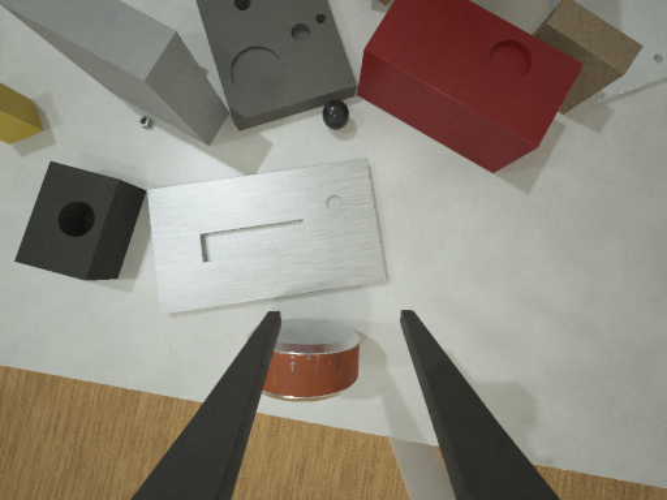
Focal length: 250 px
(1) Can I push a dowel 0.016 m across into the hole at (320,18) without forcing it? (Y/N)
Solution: N
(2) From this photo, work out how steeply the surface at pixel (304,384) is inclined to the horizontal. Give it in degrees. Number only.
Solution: 6
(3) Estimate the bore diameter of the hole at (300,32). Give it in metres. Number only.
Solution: 0.018
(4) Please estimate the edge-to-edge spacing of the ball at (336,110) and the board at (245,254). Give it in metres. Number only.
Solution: 0.032
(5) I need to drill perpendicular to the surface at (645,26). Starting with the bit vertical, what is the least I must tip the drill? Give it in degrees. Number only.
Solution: 0
